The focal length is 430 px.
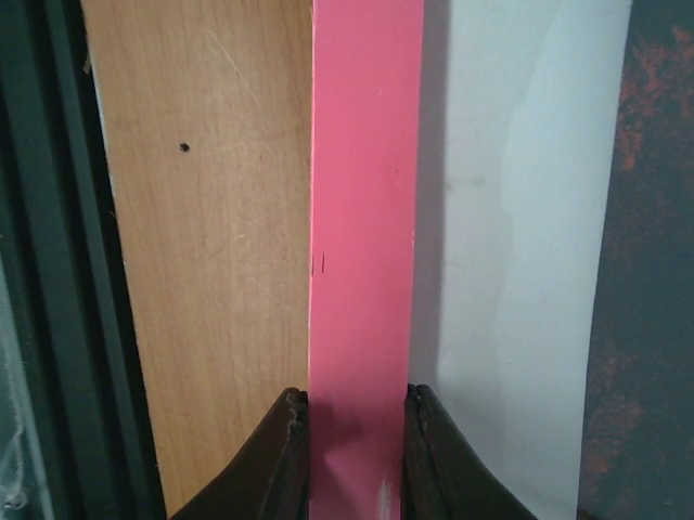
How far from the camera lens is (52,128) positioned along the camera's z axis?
0.20m

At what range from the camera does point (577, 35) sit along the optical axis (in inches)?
6.34

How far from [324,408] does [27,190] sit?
0.20 metres

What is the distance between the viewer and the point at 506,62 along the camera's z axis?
164 mm

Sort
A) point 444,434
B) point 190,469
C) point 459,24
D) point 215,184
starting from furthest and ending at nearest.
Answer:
point 190,469 → point 215,184 → point 459,24 → point 444,434

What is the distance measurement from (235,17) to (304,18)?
0.03 meters

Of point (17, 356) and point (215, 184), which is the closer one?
point (215, 184)

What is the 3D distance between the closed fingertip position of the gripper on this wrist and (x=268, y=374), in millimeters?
113

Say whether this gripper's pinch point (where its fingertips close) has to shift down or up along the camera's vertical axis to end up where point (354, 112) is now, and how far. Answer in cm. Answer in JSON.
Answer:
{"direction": "up", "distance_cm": 6.2}

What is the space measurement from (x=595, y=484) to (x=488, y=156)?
14.9 centimetres

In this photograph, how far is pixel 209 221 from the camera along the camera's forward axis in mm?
194

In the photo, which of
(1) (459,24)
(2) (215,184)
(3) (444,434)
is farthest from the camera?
(2) (215,184)

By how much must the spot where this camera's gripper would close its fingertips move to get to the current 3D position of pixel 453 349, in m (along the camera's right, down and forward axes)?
(0.044, 0.006, 0.084)

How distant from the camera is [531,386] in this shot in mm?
179

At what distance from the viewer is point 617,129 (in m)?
0.16

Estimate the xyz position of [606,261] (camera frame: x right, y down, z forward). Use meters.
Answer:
(0.102, 0.001, 0.165)

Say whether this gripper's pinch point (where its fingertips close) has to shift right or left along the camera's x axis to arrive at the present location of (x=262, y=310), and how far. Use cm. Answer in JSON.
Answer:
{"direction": "left", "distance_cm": 4.0}

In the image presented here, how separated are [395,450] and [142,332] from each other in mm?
162

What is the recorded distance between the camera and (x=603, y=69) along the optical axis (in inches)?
6.30

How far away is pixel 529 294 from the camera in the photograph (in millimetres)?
172

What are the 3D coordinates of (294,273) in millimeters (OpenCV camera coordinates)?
(-23, 7, 191)

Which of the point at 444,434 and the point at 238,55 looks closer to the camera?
the point at 444,434

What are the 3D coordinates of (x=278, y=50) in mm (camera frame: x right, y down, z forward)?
(-29, -88, 179)

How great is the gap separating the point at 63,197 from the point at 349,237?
18.0cm

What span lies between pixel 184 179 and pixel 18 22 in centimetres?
10.4

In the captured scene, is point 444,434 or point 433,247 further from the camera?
point 433,247

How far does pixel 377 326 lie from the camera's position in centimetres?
8.6
